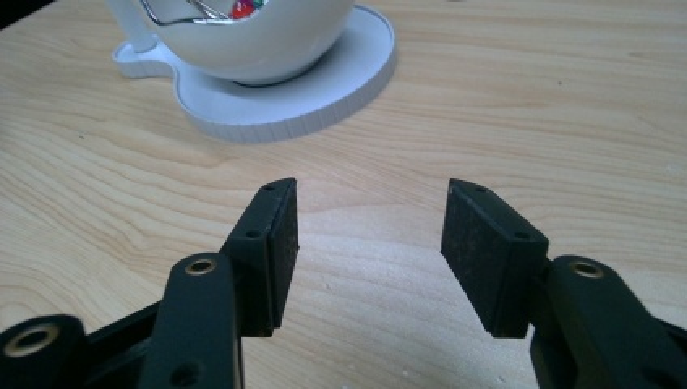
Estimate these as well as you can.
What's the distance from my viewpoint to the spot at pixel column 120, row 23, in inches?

Roughly 11.6 inches from the viewpoint.

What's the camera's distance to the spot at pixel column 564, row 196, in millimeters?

Somewhere near 163 millimeters.

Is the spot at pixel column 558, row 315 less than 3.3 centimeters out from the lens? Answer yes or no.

no

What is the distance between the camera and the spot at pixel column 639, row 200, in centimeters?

About 15.7 centimeters from the camera.

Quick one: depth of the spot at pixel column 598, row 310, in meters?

Depth: 0.057 meters.

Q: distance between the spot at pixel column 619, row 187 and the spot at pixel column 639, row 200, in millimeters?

Around 9 millimeters.

